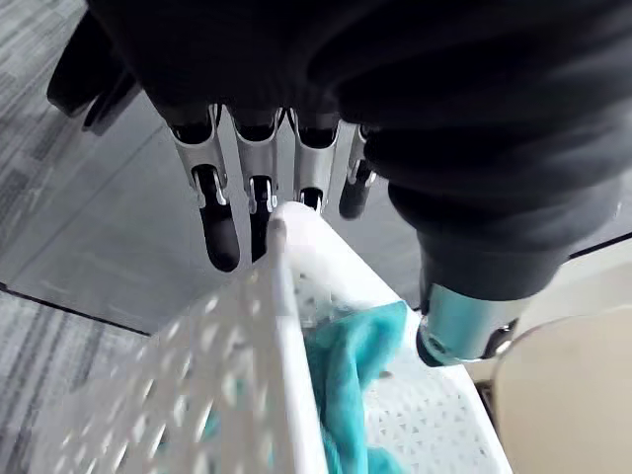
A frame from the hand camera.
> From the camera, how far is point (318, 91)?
6.1 cm.
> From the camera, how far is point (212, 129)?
11.9 cm.
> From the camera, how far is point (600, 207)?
5.0 cm.
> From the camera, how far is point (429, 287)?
8.3 cm.
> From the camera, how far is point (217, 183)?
13.9 cm.
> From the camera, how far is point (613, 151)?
4.2 cm.
